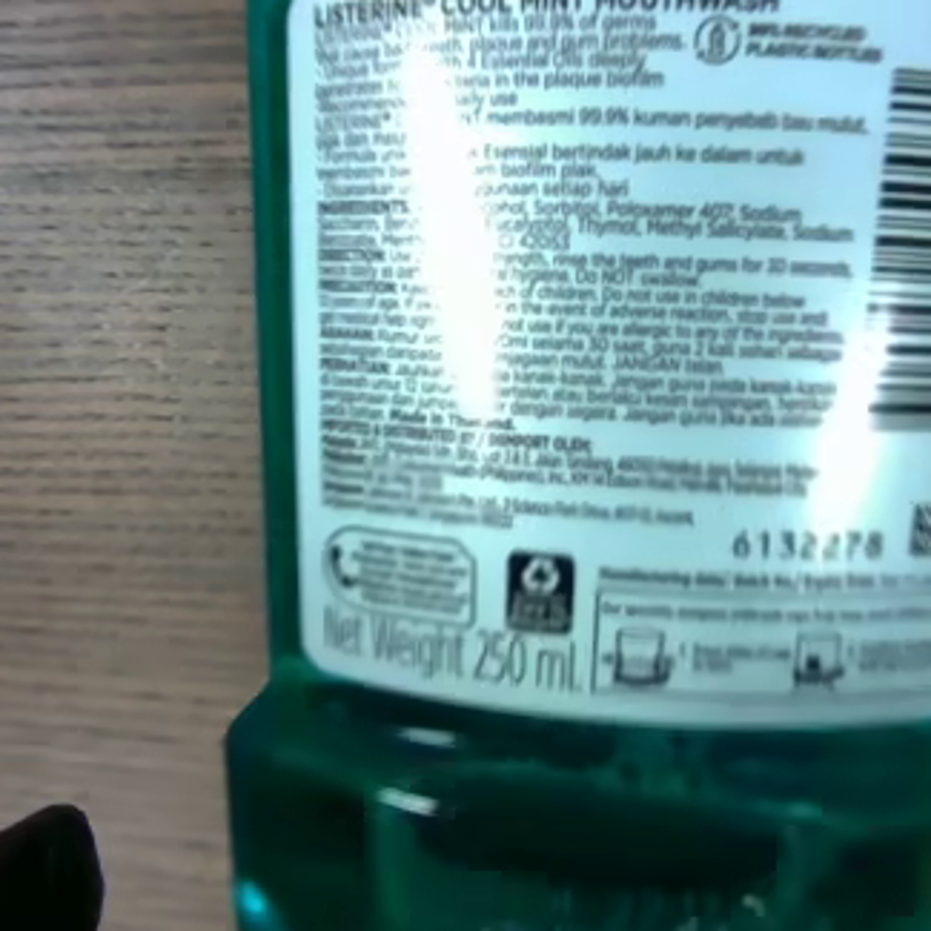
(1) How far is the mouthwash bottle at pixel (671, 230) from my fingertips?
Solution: 2.5in.
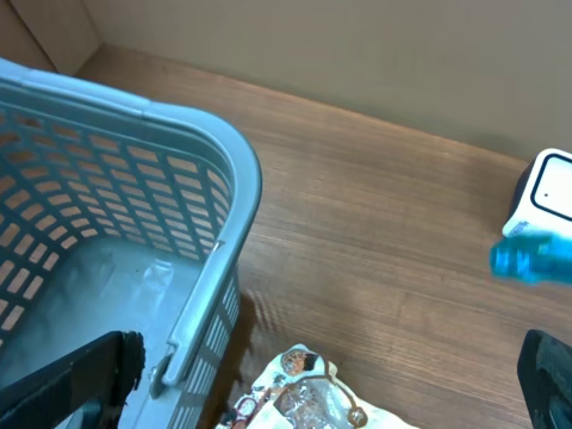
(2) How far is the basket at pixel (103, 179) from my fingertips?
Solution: 14.3in.
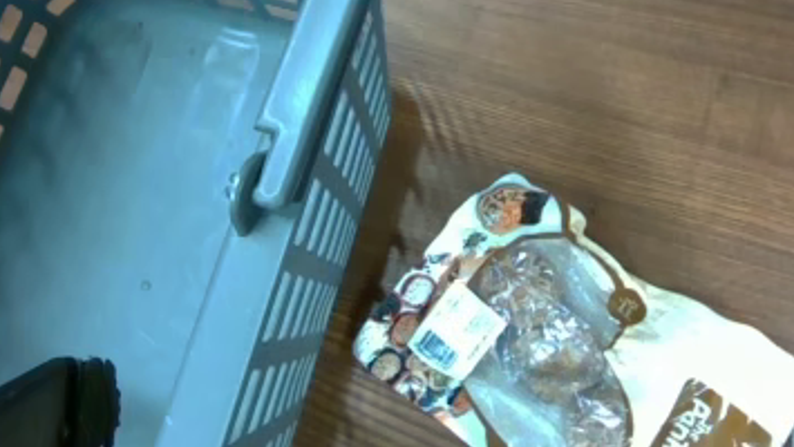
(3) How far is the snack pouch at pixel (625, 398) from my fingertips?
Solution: 13.3in.
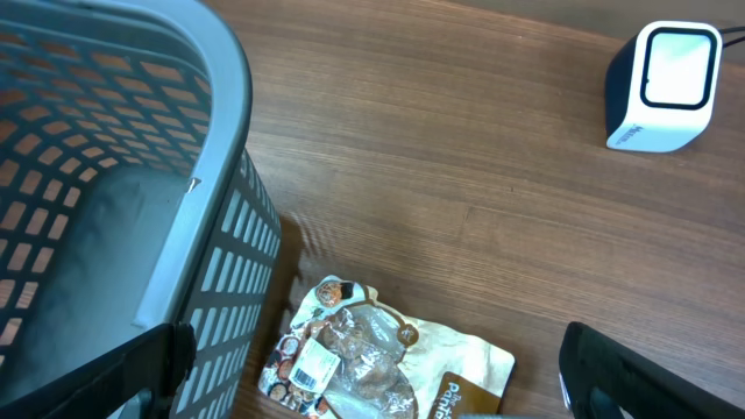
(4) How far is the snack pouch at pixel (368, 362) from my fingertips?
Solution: 12.2in.
